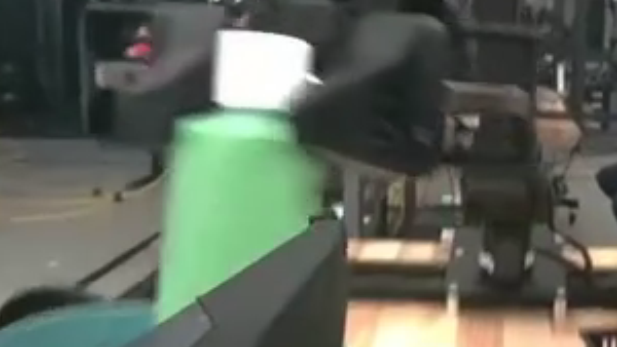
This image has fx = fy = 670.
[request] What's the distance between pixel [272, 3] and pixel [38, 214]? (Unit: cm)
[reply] approx. 423 cm
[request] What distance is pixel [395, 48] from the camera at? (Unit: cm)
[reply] approx. 23 cm
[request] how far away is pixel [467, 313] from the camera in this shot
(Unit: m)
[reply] approx. 0.66 m
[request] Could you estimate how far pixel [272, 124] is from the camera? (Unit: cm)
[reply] approx. 20 cm
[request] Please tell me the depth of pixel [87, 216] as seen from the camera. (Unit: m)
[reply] approx. 4.16 m
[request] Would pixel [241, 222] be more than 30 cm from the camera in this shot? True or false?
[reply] false
